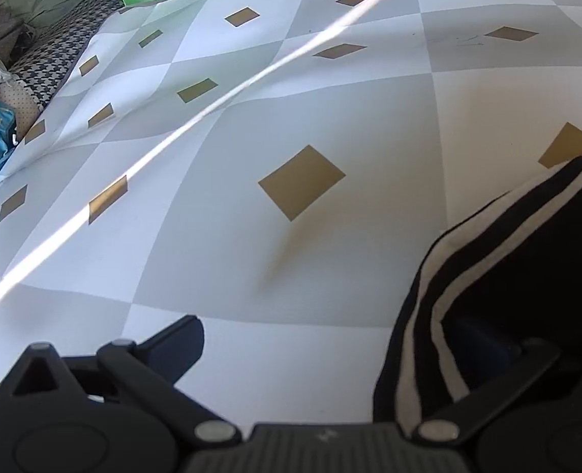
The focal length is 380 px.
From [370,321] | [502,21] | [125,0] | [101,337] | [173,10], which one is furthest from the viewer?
[125,0]

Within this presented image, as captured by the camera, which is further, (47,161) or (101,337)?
(47,161)

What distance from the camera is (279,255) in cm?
20.3

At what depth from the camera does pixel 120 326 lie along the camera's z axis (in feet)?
0.653

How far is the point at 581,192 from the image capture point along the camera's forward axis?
0.131 m

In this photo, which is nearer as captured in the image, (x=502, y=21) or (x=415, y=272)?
(x=415, y=272)

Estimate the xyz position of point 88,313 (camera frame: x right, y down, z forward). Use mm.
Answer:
(-127, 48, 210)

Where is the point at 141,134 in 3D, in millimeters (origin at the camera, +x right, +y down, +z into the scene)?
(-159, -105, 365)

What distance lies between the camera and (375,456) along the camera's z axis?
5.1 centimetres

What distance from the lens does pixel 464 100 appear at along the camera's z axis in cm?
21.9

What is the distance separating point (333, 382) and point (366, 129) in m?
0.158

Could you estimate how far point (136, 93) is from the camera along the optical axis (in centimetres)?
47.1

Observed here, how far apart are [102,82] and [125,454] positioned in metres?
0.625

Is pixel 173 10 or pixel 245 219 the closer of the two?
pixel 245 219

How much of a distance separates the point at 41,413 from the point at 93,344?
15.8 centimetres

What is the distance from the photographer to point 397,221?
0.189 metres

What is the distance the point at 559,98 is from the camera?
191 millimetres

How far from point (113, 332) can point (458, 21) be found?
0.415 meters

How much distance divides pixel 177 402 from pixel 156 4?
83.8cm

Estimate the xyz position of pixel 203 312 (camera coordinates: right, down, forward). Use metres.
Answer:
(-0.047, 0.040, 0.195)

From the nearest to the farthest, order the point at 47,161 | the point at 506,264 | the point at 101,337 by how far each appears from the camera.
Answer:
the point at 506,264 < the point at 101,337 < the point at 47,161

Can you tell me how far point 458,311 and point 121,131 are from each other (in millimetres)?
385

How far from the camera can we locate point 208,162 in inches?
10.47
